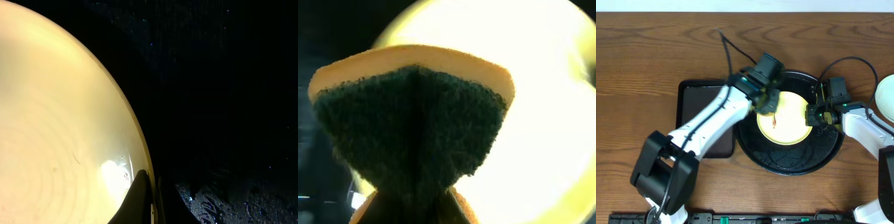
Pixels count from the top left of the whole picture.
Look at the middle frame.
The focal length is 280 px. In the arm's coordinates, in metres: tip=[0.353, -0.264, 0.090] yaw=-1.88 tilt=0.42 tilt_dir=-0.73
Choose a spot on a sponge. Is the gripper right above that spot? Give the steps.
Sponge: at (412, 122)
Where the gripper would land: (412, 183)
Error right in the picture ≈ -0.004 m
Error up in the picture ≈ 0.025 m
Picture right, in the arm's axes = (cos(yaw), sin(yaw)) = (cos(-1.88), sin(-1.88)) = (-0.304, -0.953)
Picture up, in the arm's axes = (-sin(yaw), cos(yaw)) = (0.953, -0.304)
Move = error right * picture right + error up * picture up = -0.004 * (-0.304, -0.953) + 0.025 * (0.953, -0.304) = (0.025, -0.004) m
New position = tip + move = (0.353, -0.264) + (0.025, -0.004) = (0.378, -0.268) m
Distance to move = sqrt(0.025^2 + (-0.004)^2) = 0.025 m
Lined up (within 0.02 m)? 0.025 >= 0.02, so no
